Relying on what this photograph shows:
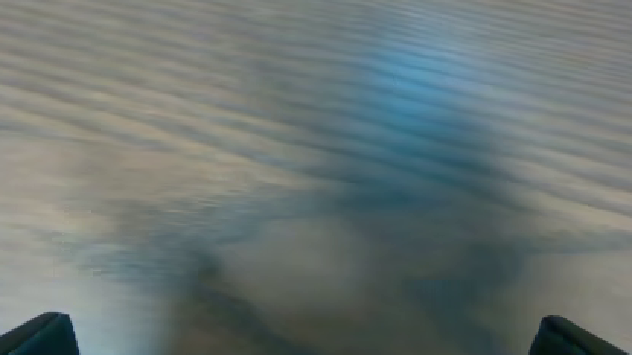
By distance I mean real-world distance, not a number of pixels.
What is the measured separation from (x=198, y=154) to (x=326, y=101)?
5.1 centimetres

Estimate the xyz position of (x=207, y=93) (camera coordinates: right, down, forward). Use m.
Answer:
(-0.040, -0.031, 0.180)

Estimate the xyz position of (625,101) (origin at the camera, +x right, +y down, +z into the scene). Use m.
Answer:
(0.122, -0.030, 0.197)

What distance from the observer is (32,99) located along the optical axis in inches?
6.79

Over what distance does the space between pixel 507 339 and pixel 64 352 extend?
0.429ft

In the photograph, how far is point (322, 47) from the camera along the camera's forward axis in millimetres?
192

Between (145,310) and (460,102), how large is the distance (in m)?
0.13

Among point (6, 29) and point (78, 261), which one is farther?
point (6, 29)

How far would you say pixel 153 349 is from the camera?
5.89 inches

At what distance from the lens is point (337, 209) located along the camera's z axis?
0.559 ft

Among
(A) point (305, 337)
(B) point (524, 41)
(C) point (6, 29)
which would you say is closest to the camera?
(A) point (305, 337)

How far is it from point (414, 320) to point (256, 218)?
61 mm

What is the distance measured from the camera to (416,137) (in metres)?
0.18

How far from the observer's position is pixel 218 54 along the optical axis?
0.19 metres

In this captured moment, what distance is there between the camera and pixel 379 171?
0.18m

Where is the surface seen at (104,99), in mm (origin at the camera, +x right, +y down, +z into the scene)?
(-77, -28, 175)

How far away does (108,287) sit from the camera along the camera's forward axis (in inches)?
6.08

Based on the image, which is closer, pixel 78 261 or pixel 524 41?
pixel 78 261

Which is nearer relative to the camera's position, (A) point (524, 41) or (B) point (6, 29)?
(B) point (6, 29)

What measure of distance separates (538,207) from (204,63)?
132 mm

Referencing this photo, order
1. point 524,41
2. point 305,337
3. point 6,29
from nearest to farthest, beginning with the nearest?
1. point 305,337
2. point 6,29
3. point 524,41

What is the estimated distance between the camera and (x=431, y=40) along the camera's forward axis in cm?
19.8

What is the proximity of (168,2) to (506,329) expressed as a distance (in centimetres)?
17.1
